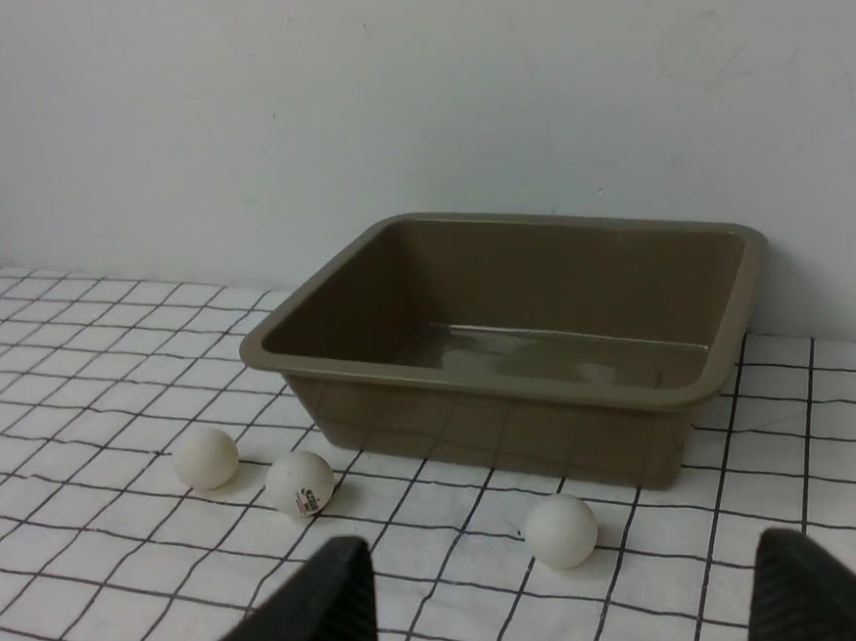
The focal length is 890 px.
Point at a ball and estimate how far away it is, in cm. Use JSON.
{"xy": [558, 531], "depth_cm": 47.0}
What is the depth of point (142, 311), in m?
0.843
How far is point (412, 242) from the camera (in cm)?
70.0
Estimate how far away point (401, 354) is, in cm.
69.8
